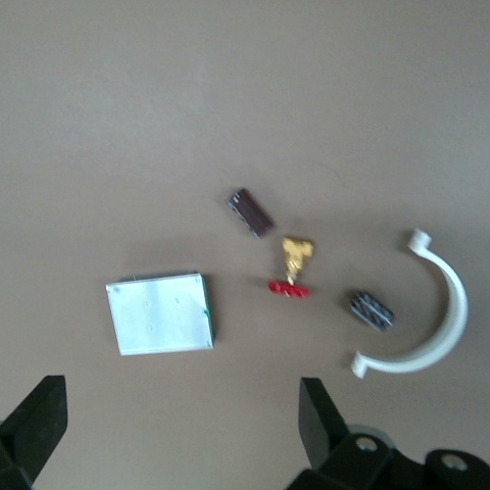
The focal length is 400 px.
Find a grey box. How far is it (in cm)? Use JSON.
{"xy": [159, 311], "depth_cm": 51.6}
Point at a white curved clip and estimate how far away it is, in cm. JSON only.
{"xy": [430, 352], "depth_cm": 49.2}
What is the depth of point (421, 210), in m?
0.480
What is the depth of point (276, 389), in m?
0.555
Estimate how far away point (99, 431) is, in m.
0.609
